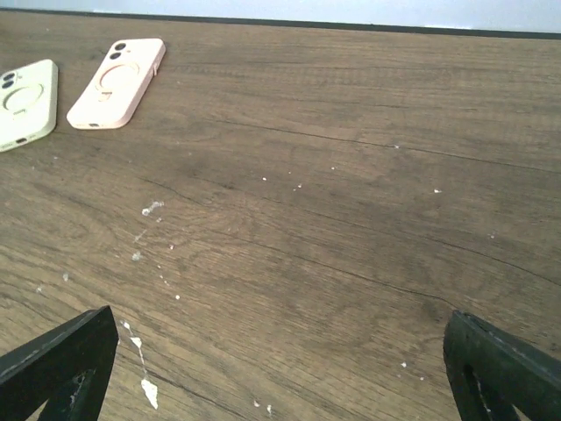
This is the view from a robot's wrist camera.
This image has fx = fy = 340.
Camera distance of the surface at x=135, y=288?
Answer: about 268 mm
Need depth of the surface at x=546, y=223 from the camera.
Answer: about 238 mm
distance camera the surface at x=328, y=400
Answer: about 205 mm
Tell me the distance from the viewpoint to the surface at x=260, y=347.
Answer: about 228 mm
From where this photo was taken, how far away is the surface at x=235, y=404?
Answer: about 212 mm
